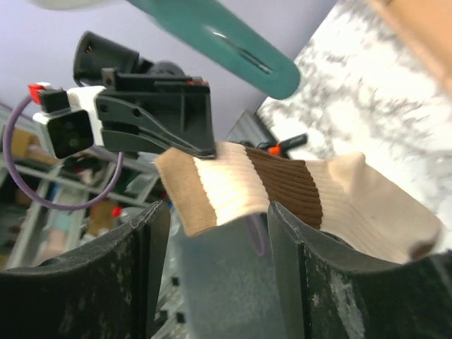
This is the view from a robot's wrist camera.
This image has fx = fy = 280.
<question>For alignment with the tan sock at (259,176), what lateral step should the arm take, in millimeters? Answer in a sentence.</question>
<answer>The lateral move that lines the hand up with the tan sock at (259,176) is 29 mm to the right.</answer>
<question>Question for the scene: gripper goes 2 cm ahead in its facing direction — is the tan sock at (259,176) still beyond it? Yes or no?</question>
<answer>yes</answer>
